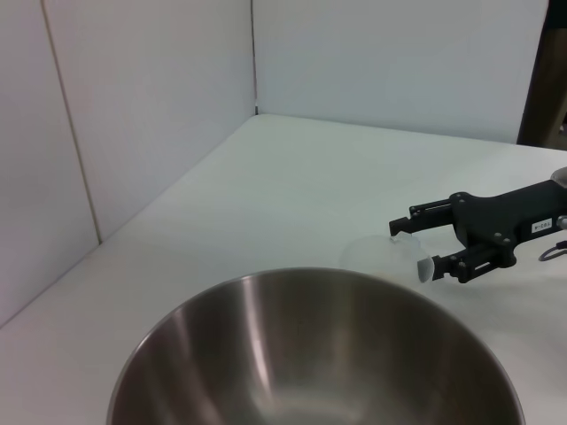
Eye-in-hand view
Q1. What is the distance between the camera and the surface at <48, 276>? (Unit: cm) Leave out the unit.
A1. 51.7

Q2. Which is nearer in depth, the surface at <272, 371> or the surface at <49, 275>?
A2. surface at <272, 371>

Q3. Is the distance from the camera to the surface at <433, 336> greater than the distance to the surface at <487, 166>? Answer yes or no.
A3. No

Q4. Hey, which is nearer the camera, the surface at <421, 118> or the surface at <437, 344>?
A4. surface at <437, 344>

